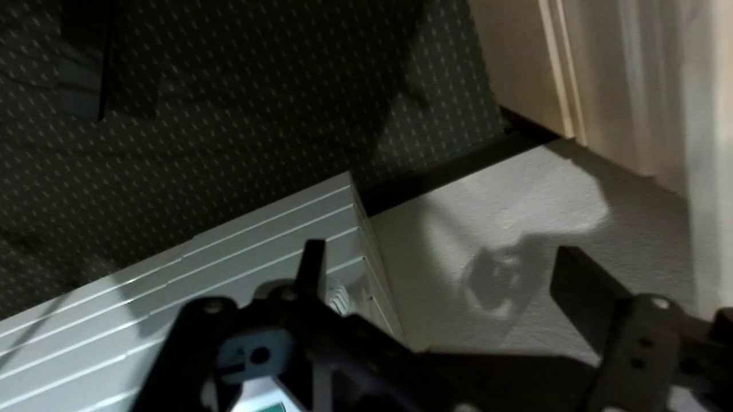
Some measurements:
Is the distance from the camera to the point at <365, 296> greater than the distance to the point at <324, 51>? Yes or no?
no
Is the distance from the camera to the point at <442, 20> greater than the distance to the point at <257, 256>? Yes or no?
yes
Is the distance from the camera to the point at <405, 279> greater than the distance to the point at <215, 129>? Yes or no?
no
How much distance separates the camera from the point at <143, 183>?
90.9 cm
